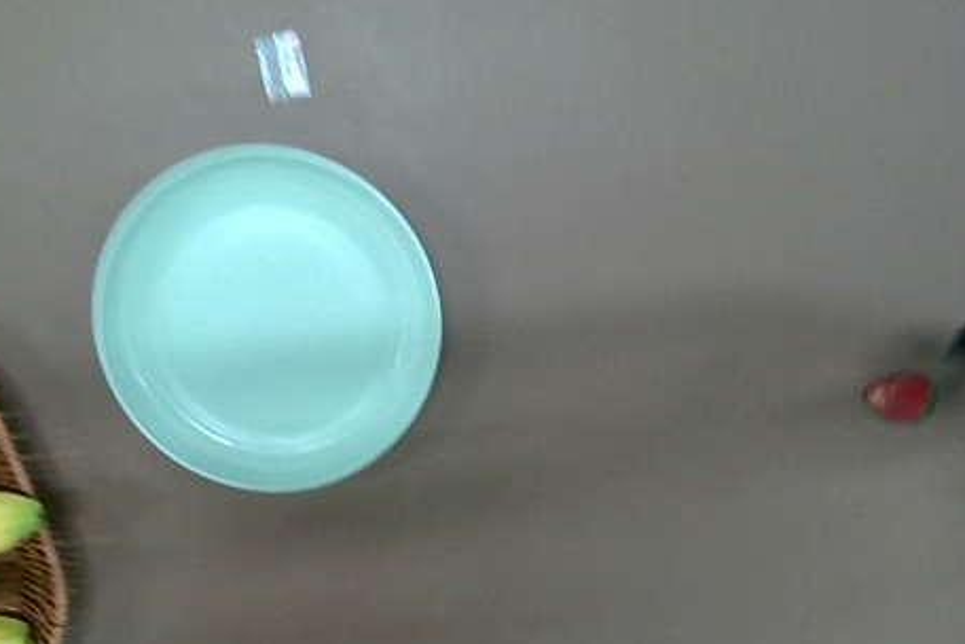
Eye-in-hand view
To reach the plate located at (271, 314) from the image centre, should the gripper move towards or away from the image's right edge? away from
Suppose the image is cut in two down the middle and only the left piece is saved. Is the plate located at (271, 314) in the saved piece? yes
